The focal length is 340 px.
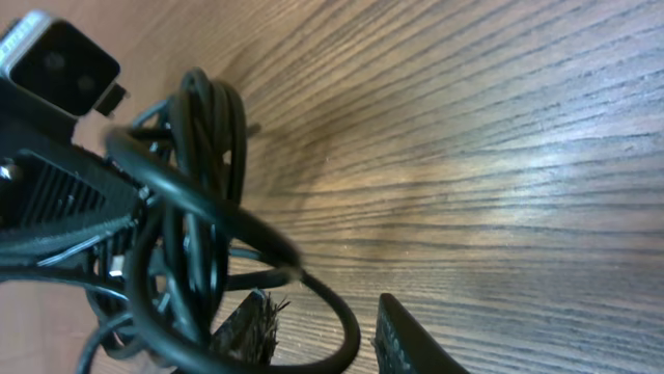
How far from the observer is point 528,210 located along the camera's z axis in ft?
0.479

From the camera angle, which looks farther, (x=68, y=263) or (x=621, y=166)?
(x=68, y=263)

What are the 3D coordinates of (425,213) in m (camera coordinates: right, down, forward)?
(0.050, 0.015, 0.175)

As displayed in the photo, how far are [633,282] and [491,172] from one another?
0.065 m

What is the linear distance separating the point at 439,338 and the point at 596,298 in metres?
0.071

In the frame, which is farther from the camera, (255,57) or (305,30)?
(255,57)

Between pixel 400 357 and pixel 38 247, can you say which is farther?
pixel 38 247

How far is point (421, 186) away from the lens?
0.177 meters

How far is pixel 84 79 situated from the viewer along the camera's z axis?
0.619 feet

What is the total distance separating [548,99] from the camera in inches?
5.57

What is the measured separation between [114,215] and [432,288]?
152 millimetres

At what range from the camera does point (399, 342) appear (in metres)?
0.066

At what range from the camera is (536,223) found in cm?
14.4

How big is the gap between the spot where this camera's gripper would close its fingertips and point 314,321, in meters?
0.140

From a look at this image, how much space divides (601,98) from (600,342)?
0.313 feet

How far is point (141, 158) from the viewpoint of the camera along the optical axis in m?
0.089

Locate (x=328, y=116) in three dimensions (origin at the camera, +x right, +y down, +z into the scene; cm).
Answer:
(0.0, -4.4, 21.6)

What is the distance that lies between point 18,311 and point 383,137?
899 mm

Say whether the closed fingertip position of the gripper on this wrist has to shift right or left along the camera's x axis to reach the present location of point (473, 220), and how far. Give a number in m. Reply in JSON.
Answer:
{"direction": "right", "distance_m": 0.069}

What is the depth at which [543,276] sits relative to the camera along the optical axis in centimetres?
14.2

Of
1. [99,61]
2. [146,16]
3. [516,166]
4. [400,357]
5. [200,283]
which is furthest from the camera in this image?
[146,16]

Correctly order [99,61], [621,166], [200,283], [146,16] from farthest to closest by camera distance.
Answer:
[146,16]
[99,61]
[621,166]
[200,283]

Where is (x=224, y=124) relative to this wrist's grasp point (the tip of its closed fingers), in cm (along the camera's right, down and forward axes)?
(-3.8, -5.7, 2.8)

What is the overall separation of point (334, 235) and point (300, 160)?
0.186ft

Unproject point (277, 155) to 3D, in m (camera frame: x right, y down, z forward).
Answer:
(-0.038, -0.022, 0.246)

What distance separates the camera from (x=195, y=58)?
0.318 metres

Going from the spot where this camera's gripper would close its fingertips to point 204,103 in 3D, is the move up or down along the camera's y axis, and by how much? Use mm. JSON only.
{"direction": "up", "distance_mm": 64}
